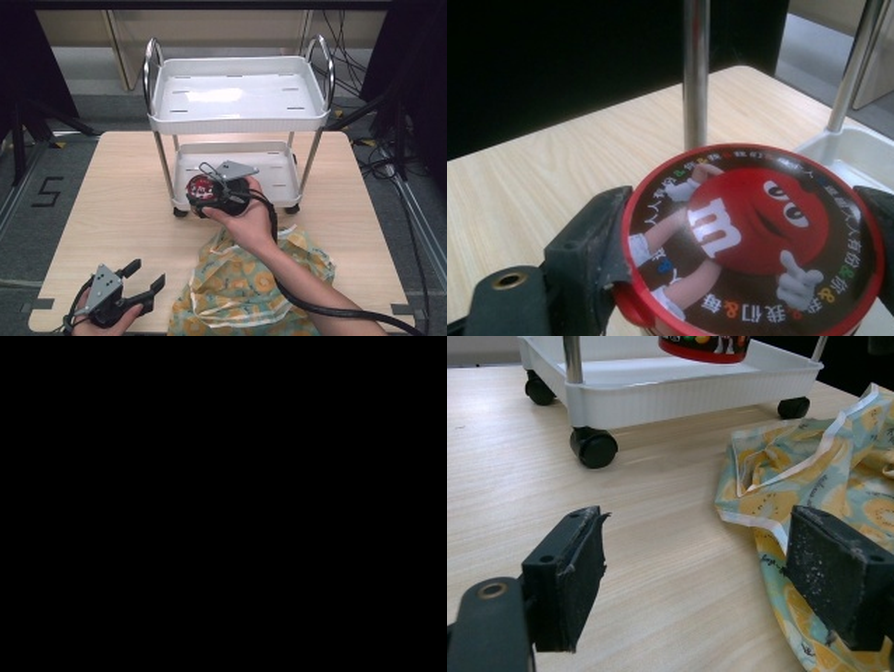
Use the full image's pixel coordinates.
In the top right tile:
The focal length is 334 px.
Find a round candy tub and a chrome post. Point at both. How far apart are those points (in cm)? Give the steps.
Round candy tub: at (752, 246), depth ≈ 7.8 cm
Chrome post: at (695, 73), depth ≈ 15.1 cm
Gap in the image plane ≈ 6.7 cm
Depth gap = 15.1 - 7.8 = 7.3 cm
Straight-line distance = √(gap in the image plane² + depth gap²) = √(6.7² + 7.3²) = 9.9 cm
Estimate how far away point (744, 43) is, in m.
1.293
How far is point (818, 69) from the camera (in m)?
1.999
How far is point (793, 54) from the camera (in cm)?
215.2
